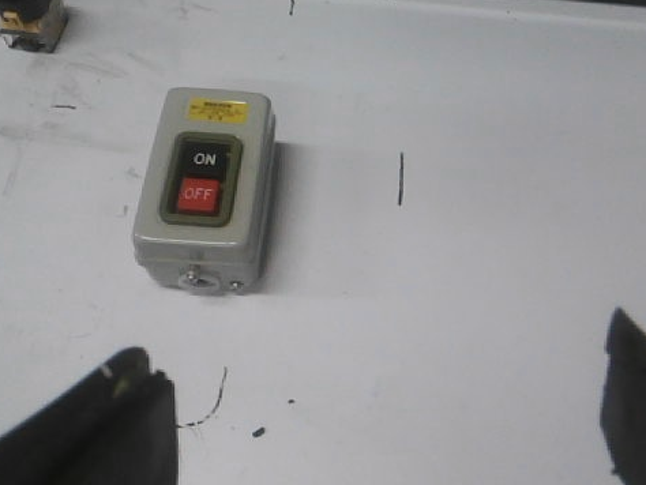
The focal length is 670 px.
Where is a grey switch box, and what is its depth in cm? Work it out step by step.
Position in the image: (206, 190)
Opposite edges: (191, 290), (217, 90)
Size in pixels = √((217 - 191)² + (290 - 90)²) = 202 px
Real size ≈ 10.5 cm
Distance = focal length · real size / size in pixels = 670 · 10.5 / 202 = 34.8 cm
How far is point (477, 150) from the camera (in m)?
0.412
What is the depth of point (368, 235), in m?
0.376
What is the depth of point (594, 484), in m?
0.315
